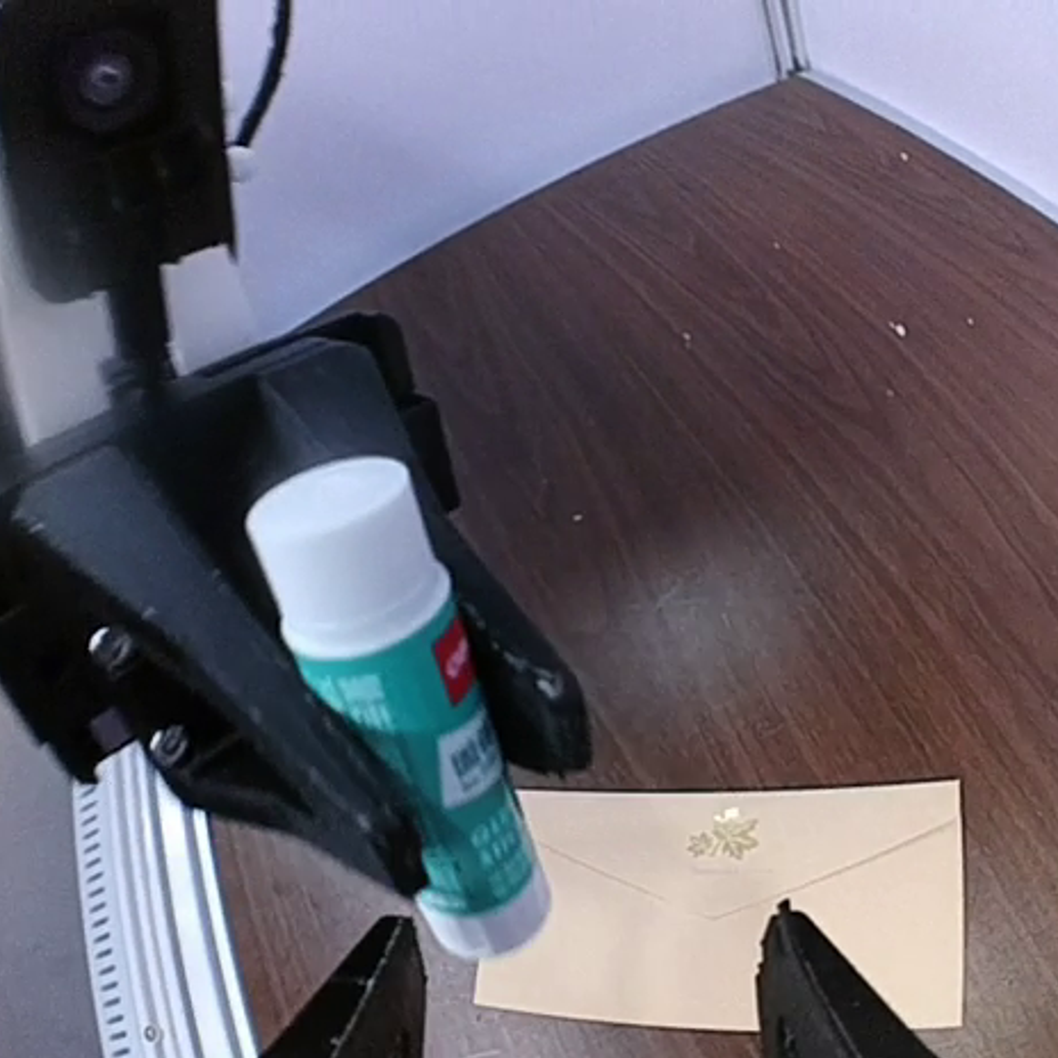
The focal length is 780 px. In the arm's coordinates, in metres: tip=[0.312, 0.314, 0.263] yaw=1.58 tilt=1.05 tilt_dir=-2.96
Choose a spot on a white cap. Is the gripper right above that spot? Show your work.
White cap: pixel (356, 580)
Where the gripper would land: (760, 989)
Offset right in the picture: about -0.007 m
Offset up in the picture: about 0.029 m
Picture right, in the arm's axes = (cos(yaw), sin(yaw)) = (cos(1.58), sin(1.58)) = (-0.009, 1.000)
Picture up, in the arm's axes = (-sin(yaw), cos(yaw)) = (-1.000, -0.009)
Move = offset right * picture right + offset up * picture up = -0.007 * (-0.009, 1.000) + 0.029 * (-1.000, -0.009) = (-0.029, -0.007) m
Target = tip + move = (0.312, 0.314) + (-0.029, -0.007) = (0.283, 0.307) m
Distance to move = sqrt((-0.029)^2 + (-0.007)^2) = 0.030 m
Lined up (within 0.02 m)? 0.030 >= 0.02, so no
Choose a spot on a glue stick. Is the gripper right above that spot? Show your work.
Glue stick: pixel (372, 628)
Where the gripper would land: (760, 989)
Offset right in the picture: about -0.008 m
Offset up in the picture: about 0.027 m
Picture right, in the arm's axes = (cos(yaw), sin(yaw)) = (cos(1.58), sin(1.58)) = (-0.009, 1.000)
Picture up, in the arm's axes = (-sin(yaw), cos(yaw)) = (-1.000, -0.009)
Move = offset right * picture right + offset up * picture up = -0.008 * (-0.009, 1.000) + 0.027 * (-1.000, -0.009) = (-0.027, -0.008) m
Target = tip + move = (0.312, 0.314) + (-0.027, -0.008) = (0.285, 0.306) m
Distance to move = sqrt((-0.027)^2 + (-0.008)^2) = 0.028 m
Lined up (within 0.02 m)? 0.028 >= 0.02, so no
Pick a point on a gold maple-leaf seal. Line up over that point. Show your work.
Gold maple-leaf seal: pixel (733, 837)
Where the gripper would land: (760, 989)
Offset right in the picture: about -0.007 m
Offset up in the picture: about 0.070 m
Picture right, in the arm's axes = (cos(yaw), sin(yaw)) = (cos(1.58), sin(1.58)) = (-0.009, 1.000)
Picture up, in the arm's axes = (-sin(yaw), cos(yaw)) = (-1.000, -0.009)
Move = offset right * picture right + offset up * picture up = -0.007 * (-0.009, 1.000) + 0.070 * (-1.000, -0.009) = (-0.070, -0.008) m
Target = tip + move = (0.312, 0.314) + (-0.070, -0.008) = (0.242, 0.306) m
Distance to move = sqrt((-0.070)^2 + (-0.008)^2) = 0.070 m
Lined up before the move (within 0.02 m)? 0.070 >= 0.02, so no
